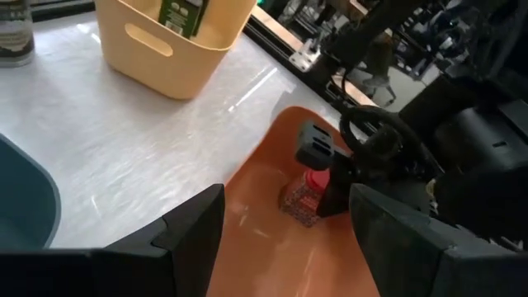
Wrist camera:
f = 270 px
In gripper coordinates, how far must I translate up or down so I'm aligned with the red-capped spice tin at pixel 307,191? 4.4 inches down
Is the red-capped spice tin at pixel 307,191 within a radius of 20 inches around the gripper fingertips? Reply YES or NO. YES
